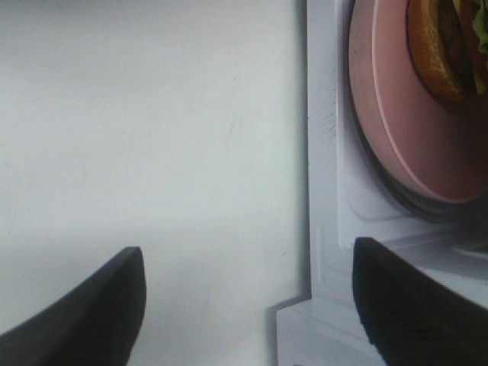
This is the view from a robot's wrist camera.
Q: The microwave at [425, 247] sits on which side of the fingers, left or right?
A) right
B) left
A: A
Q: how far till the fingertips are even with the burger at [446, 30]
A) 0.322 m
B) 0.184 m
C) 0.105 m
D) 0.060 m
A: B
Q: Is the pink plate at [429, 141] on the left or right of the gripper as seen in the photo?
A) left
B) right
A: B
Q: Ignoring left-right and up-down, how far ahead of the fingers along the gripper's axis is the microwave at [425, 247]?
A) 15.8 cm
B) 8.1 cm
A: A
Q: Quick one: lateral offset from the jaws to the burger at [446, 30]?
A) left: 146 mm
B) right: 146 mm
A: B
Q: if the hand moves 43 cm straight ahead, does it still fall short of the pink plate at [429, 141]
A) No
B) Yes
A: A
